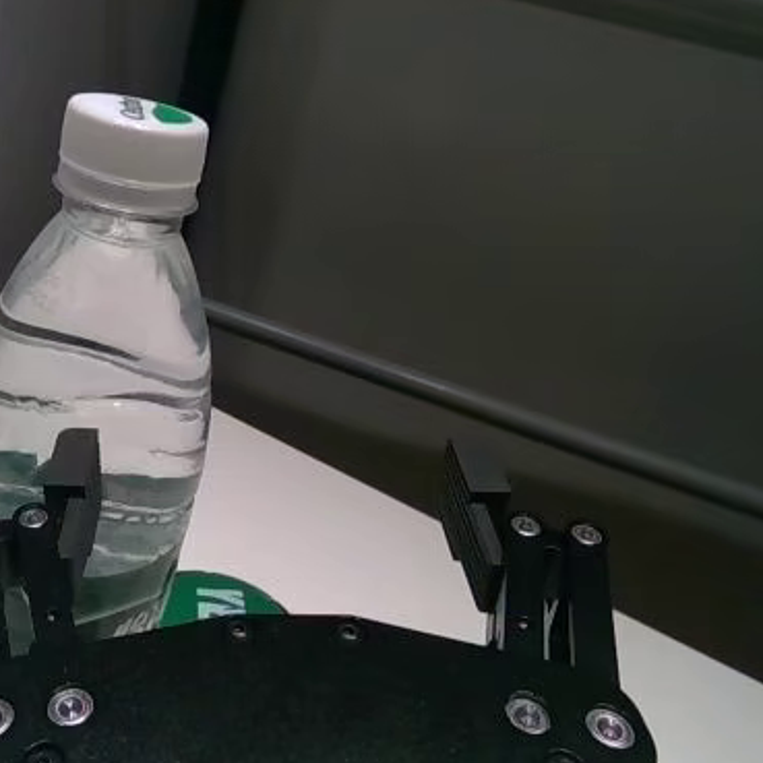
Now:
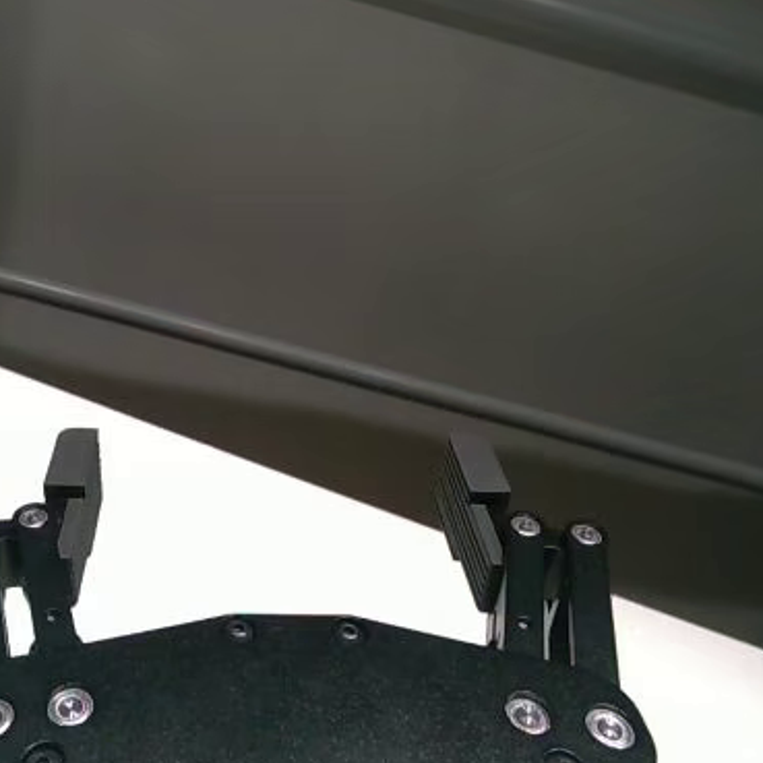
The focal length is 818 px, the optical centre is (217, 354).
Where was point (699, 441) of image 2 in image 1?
out of view
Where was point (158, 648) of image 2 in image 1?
on the gripper
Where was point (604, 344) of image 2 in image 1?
out of view
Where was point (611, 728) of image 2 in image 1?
on the gripper
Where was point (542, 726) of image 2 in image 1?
on the gripper
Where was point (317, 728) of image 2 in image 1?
on the gripper
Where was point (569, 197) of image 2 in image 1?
out of view
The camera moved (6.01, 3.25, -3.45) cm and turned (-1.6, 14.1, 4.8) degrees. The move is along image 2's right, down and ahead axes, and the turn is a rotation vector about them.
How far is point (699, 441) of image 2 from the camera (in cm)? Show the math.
Same point in image 1: out of view, so can't triangulate
Estimated depth ~ 92.8 cm
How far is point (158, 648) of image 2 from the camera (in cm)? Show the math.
Same point in image 1: it moves with the camera, so can't triangulate
Estimated depth ~ 11.2 cm
